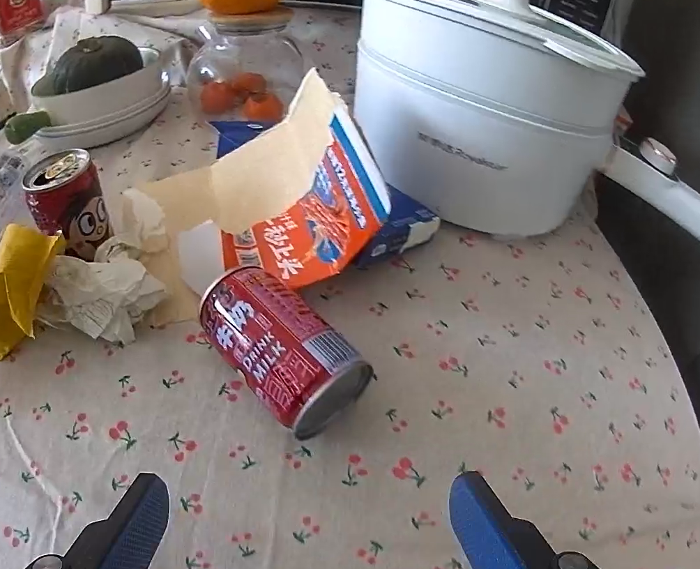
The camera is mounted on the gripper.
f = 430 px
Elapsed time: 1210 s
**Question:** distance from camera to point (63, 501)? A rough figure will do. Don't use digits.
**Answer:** Six inches

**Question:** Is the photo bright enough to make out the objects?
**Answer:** Yes, the lighting is good enough to see the objects clearly.

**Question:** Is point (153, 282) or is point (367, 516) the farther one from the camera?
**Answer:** Point (153, 282)

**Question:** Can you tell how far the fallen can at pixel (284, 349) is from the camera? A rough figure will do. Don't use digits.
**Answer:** Seven inches

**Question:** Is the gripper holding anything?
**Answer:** No, the gripper's jaws are open and empty.

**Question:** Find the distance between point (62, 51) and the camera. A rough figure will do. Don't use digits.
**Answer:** Eighteen inches

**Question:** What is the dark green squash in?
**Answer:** The dark green squash is in a white bowl.

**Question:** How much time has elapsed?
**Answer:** 1210 s have elapsed.

